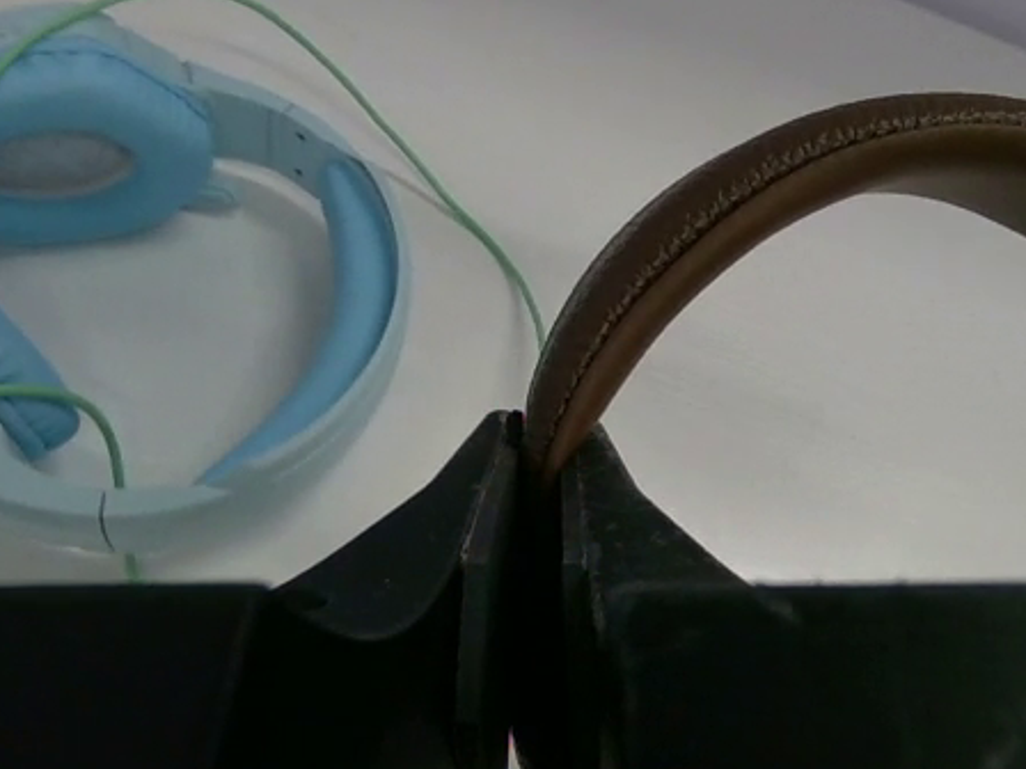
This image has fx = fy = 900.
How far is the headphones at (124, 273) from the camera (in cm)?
31.1
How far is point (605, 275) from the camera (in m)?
0.130
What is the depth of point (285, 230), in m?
0.388
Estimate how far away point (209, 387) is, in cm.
34.5
